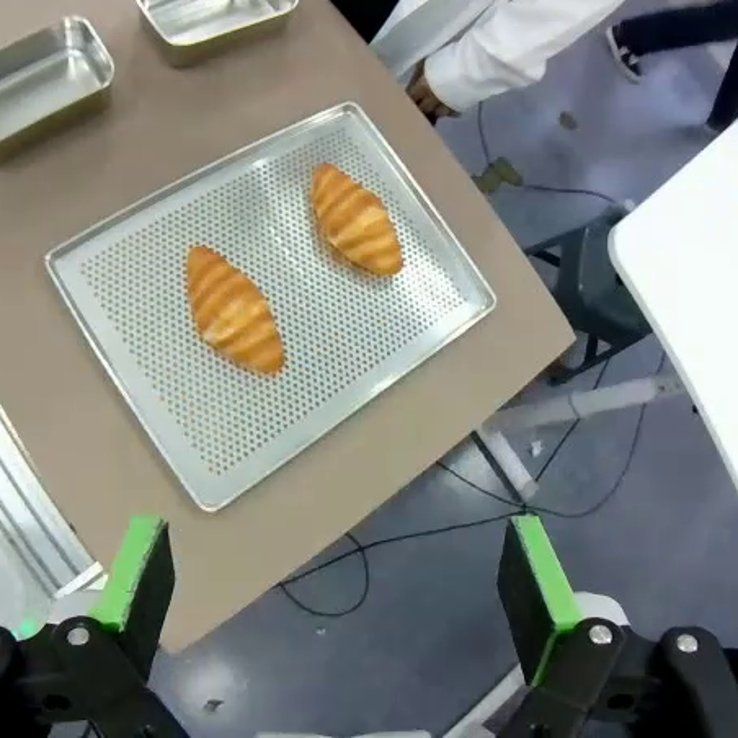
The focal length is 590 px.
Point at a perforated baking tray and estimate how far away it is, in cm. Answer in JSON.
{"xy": [224, 423], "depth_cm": 57.2}
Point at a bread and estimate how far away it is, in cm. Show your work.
Pixel: (231, 309)
Opposite edges: (207, 249), (252, 369)
Size in the image = √((252 − 207)² + (369 − 249)²) = 128 px
Actual size ≈ 12.9 cm
Distance from the camera = focal length × actual size ÷ size in the image = 590 × 12.9 ÷ 128 = 59.5 cm
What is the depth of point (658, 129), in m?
2.176
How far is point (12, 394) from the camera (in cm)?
52.2
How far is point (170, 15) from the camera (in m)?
0.645
